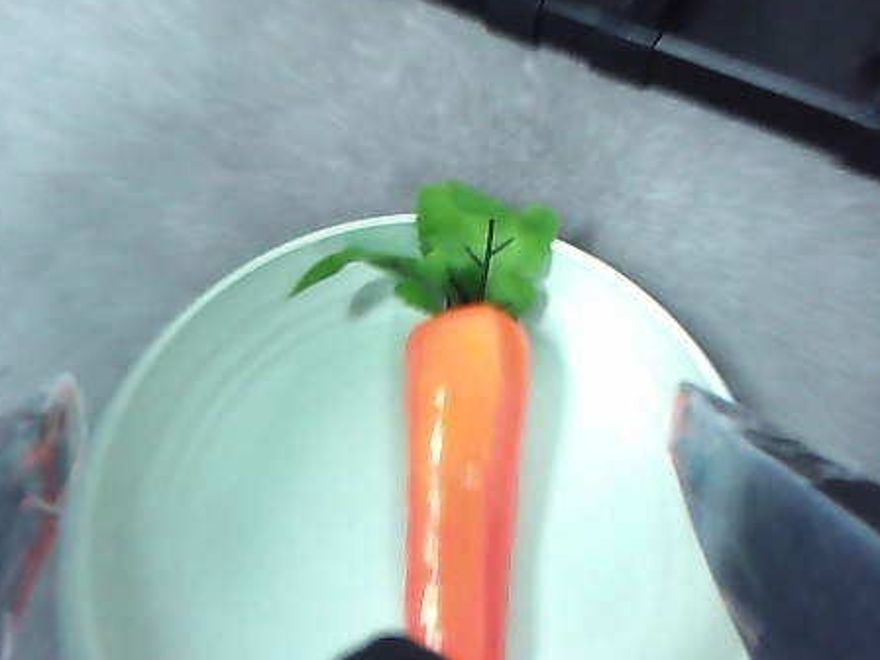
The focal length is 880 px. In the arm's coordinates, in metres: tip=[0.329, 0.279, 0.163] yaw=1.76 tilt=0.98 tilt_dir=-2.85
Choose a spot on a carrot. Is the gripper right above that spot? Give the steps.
Carrot: pixel (466, 456)
Where the gripper would land: (439, 592)
Offset right in the picture ~ 0.008 m
Offset up in the picture ~ 0.033 m
Picture right, in the arm's axes = (cos(yaw), sin(yaw)) = (cos(1.76), sin(1.76)) = (-0.188, 0.982)
Picture up, in the arm's axes = (-sin(yaw), cos(yaw)) = (-0.982, -0.188)
Move = offset right * picture right + offset up * picture up = 0.008 * (-0.188, 0.982) + 0.033 * (-0.982, -0.188) = (-0.034, 0.002) m
Target = tip + move = (0.329, 0.279) + (-0.034, 0.002) = (0.295, 0.281) m
Length of the move = sqrt((-0.034)**2 + 0.002**2) = 0.034 m
Lined up (within 0.02 m)? 0.034 >= 0.02, so no
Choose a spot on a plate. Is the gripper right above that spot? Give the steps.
Plate: pixel (248, 497)
Where the gripper would land: (439, 592)
Offset right in the picture ~ -0.062 m
Offset up in the picture ~ 0.036 m
Picture right, in the arm's axes = (cos(yaw), sin(yaw)) = (cos(1.76), sin(1.76)) = (-0.188, 0.982)
Picture up, in the arm's axes = (-sin(yaw), cos(yaw)) = (-0.982, -0.188)
Move = offset right * picture right + offset up * picture up = -0.062 * (-0.188, 0.982) + 0.036 * (-0.982, -0.188) = (-0.024, -0.068) m
Target = tip + move = (0.329, 0.279) + (-0.024, -0.068) = (0.305, 0.211) m
Length of the move = sqrt((-0.024)**2 + (-0.068)**2) = 0.072 m
Lined up (within 0.02 m)? 0.072 >= 0.02, so no
